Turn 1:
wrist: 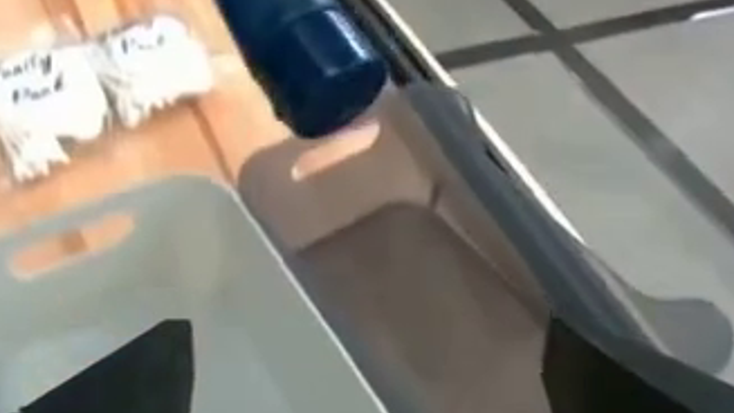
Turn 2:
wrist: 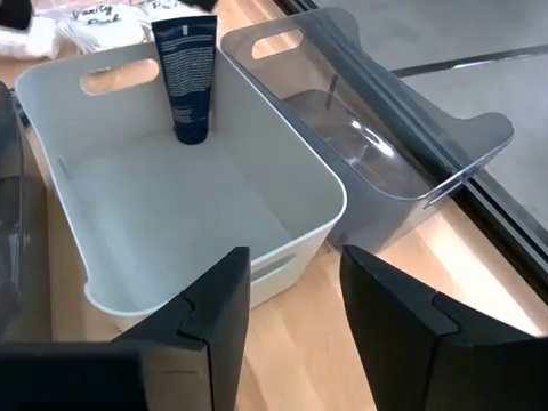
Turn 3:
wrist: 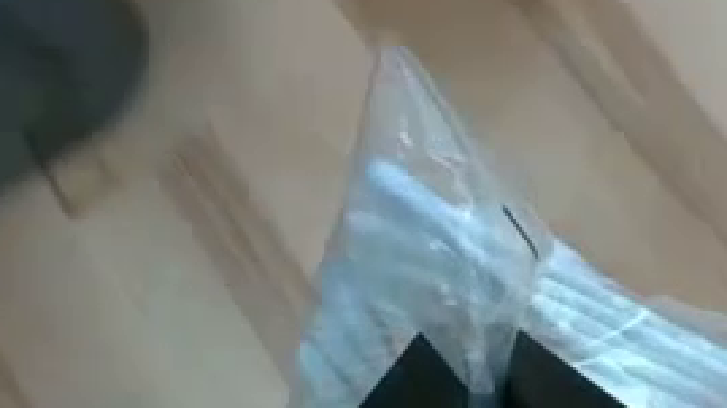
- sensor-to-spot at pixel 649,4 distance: 8.5 in
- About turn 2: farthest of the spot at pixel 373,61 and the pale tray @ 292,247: The spot at pixel 373,61
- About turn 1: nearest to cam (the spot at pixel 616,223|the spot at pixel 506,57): The spot at pixel 616,223
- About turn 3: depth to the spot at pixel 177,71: 9.1 in
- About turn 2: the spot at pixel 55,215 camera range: 10.3 in
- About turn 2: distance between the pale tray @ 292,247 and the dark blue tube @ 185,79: 6.5 in
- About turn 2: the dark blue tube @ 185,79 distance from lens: 10.8 in
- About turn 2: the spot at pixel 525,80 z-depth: 86.9 in
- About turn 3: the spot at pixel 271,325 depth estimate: 8.5 in
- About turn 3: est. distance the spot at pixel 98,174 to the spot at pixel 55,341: 1.7 in
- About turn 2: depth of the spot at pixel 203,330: 2.4 in
